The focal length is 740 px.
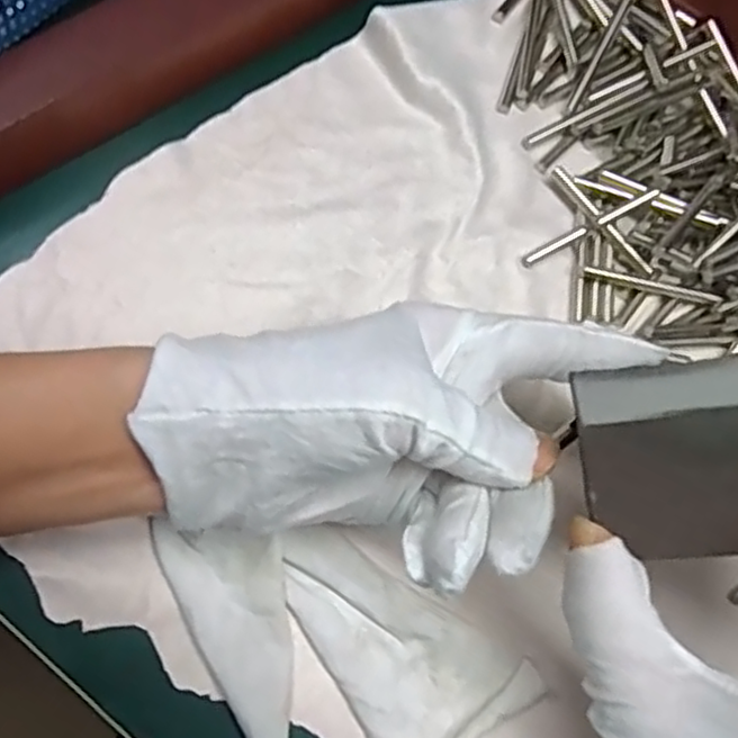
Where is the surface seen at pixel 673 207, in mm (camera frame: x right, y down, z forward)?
(111, -61, 301)

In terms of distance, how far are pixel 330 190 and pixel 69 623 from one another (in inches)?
7.29

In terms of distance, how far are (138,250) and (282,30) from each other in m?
0.110

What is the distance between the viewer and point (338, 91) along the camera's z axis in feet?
0.991

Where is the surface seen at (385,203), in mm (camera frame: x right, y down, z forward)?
(5, -65, 296)

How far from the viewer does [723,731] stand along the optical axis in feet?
0.621

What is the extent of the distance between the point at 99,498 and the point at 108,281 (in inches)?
3.70

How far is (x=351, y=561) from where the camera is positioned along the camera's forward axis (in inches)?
9.91

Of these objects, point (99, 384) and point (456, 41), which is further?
point (456, 41)

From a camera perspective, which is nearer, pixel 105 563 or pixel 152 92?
pixel 105 563

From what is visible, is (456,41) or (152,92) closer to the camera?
(152,92)

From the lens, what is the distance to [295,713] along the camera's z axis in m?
0.242

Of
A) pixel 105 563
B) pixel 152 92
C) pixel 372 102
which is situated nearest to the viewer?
pixel 105 563

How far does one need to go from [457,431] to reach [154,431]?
0.078 meters

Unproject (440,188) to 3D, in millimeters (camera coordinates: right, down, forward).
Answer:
(26, -71, 300)

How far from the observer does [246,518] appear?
8.08 inches

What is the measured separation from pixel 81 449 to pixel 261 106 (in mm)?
165

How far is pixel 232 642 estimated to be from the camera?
23.8cm

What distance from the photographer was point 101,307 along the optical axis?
10.25 inches

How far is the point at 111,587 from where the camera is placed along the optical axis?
0.239 metres

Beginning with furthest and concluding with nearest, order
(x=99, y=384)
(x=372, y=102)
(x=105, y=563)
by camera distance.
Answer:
1. (x=372, y=102)
2. (x=105, y=563)
3. (x=99, y=384)

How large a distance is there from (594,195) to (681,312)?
5.6 centimetres

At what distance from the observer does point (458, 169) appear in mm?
303
